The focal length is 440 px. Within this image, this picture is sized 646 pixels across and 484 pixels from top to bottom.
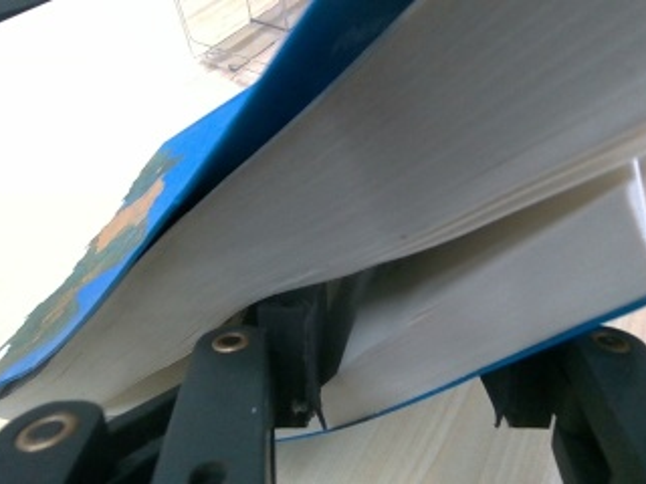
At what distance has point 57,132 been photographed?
1.101 feet

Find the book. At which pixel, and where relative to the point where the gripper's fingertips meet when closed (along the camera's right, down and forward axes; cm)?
(491,122), offset (0.3, -2.2, -6.0)

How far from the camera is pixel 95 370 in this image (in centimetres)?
10.0

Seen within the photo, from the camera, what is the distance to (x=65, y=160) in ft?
1.034

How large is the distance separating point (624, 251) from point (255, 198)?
2.08 inches

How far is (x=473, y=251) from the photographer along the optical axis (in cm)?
6.5

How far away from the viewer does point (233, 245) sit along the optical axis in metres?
0.075

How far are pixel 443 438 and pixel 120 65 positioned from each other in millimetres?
388

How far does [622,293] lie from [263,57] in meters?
0.379

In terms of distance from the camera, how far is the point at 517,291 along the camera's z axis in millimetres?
62

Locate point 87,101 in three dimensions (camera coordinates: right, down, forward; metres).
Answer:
(-0.185, -0.111, 0.358)

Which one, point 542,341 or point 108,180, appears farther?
point 108,180

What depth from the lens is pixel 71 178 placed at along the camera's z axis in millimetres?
303

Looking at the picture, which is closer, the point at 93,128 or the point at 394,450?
the point at 394,450

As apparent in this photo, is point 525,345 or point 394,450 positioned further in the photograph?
point 394,450

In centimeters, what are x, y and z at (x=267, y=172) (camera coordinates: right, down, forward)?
(-0.8, -1.0, 6.6)

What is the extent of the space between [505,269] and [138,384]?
0.081 metres

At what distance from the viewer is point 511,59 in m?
0.048
